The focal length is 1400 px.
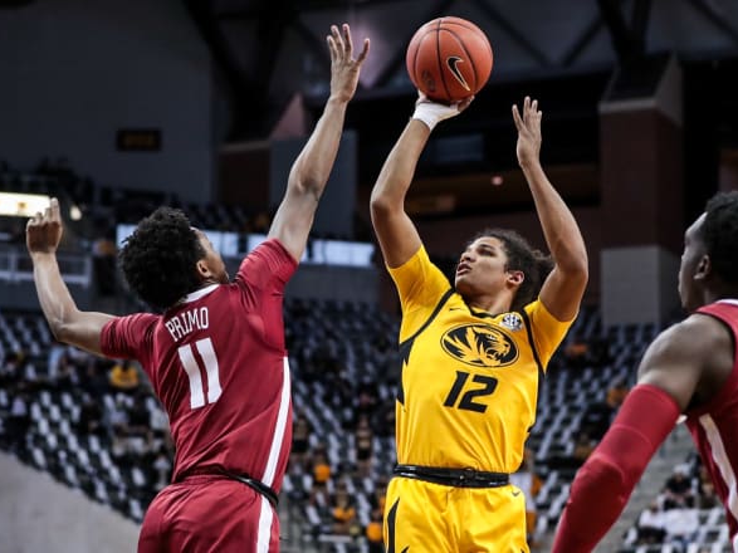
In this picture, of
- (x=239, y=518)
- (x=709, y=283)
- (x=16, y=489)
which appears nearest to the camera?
(x=709, y=283)

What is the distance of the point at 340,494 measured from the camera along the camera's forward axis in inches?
643

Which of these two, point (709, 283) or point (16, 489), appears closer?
point (709, 283)

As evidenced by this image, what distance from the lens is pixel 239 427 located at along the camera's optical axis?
420cm

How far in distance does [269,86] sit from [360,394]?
9.65 meters

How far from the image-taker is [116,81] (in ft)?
88.9

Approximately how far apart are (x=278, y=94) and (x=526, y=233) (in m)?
6.08

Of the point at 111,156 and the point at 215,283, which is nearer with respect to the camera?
the point at 215,283

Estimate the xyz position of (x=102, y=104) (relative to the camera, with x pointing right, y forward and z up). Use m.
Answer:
(-5.12, 26.96, 3.30)

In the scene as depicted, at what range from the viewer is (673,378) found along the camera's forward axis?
9.83 feet

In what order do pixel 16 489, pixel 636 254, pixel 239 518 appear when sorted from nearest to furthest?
pixel 239 518
pixel 16 489
pixel 636 254

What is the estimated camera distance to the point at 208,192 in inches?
1068

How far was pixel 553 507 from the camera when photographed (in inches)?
636

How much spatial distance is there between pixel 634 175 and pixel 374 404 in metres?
7.17

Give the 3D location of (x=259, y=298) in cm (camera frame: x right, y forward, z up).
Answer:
(-34, 433, -7)

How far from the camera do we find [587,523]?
2943 millimetres

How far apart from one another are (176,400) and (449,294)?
1387 mm

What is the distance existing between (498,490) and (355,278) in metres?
20.2

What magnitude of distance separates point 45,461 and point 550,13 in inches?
520

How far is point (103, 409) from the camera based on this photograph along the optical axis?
1695cm

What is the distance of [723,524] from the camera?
14.7 m

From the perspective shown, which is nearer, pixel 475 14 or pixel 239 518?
pixel 239 518

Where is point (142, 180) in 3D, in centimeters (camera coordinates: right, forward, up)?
(-433, 2685, 184)
